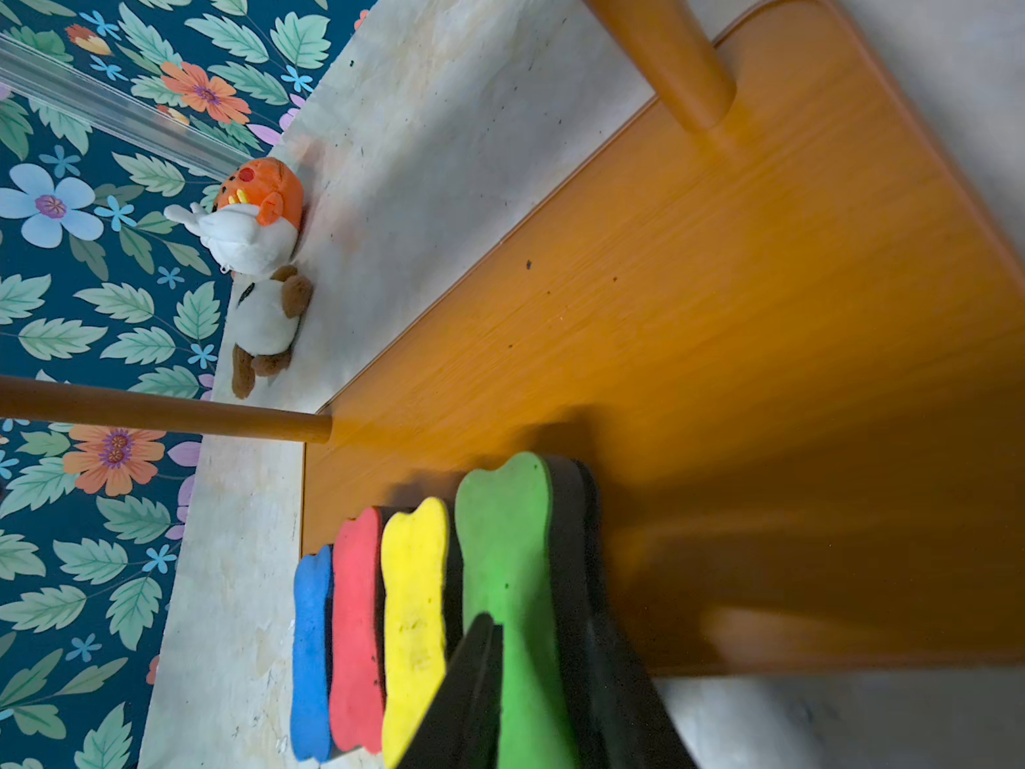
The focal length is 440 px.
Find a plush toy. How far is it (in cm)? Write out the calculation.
Location: (271, 305)
Edge pixels: (233, 321), (293, 341)
Size in pixels = √((293 - 233)² + (341 - 321)²) = 63 px
True size ≈ 4.8 cm
Depth = focal length · true size / size in pixels = 440 · 4.8 / 63 = 33.5 cm
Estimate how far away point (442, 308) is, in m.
0.194
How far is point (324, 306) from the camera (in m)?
0.323
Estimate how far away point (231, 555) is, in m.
0.378
